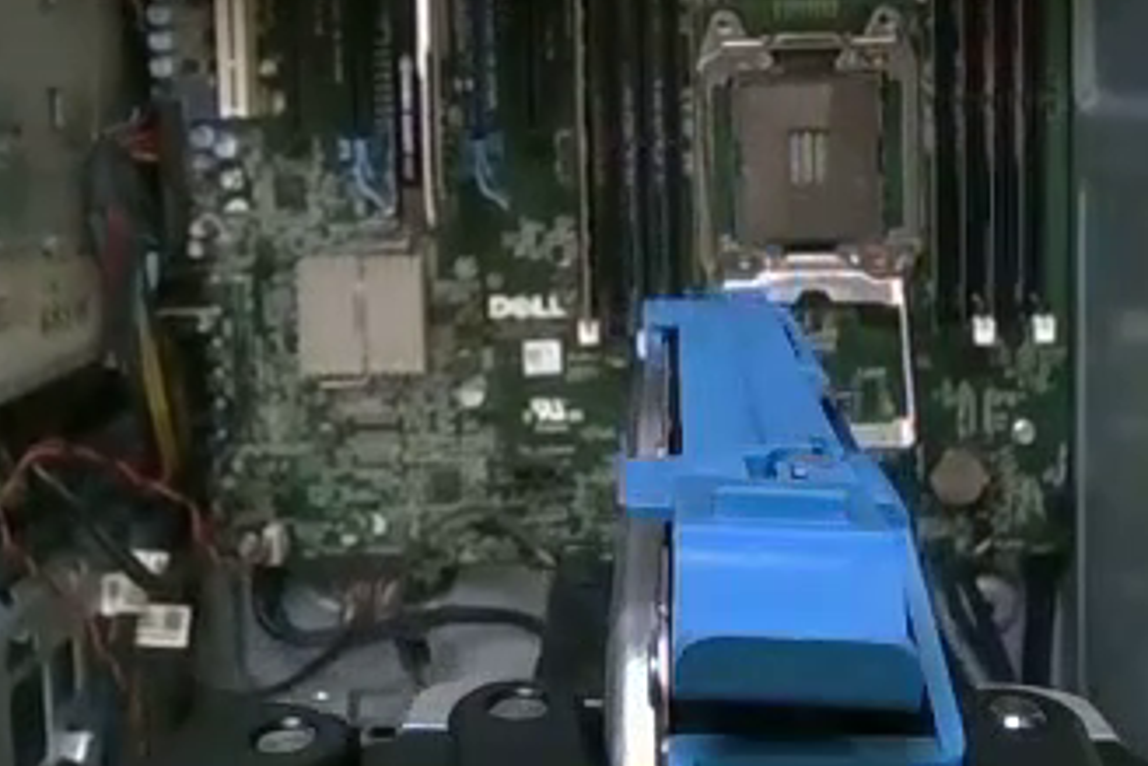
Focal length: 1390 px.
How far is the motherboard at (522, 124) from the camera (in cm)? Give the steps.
Real size ≈ 31.9 cm
Edge pixels: (170, 131), (1066, 114)
Apparent size = sqrt((1066 - 170)^2 + (131 - 114)^2) = 896 px
Depth = focal length * real size / apparent size = 1390 * 31.9 / 896 = 49.5 cm
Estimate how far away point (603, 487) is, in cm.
50.6
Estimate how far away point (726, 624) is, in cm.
10.8
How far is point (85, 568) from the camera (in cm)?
44.5
